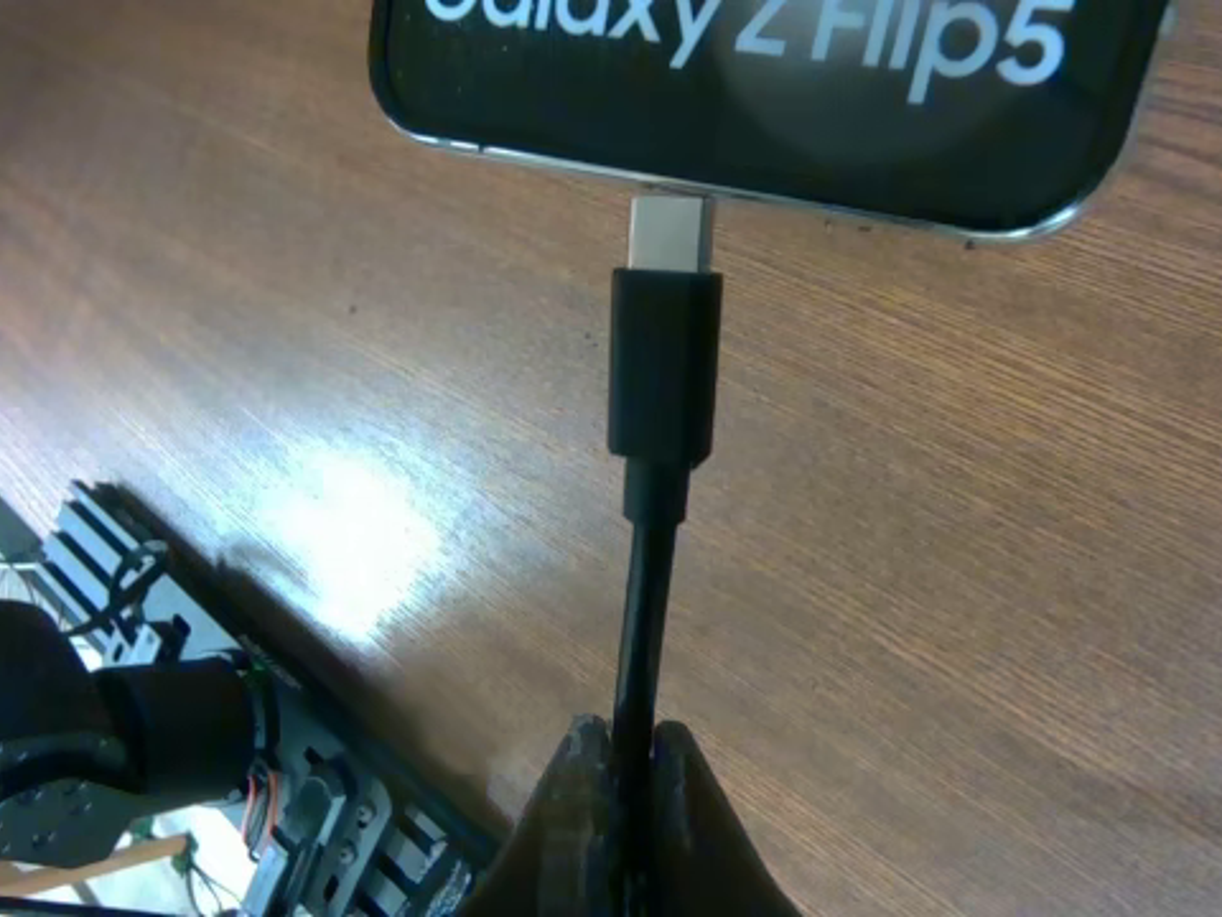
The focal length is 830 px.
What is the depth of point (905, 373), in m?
0.292
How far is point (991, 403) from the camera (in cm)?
27.8
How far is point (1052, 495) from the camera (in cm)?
26.6
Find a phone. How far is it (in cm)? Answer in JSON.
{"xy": [935, 113], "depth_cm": 6.6}
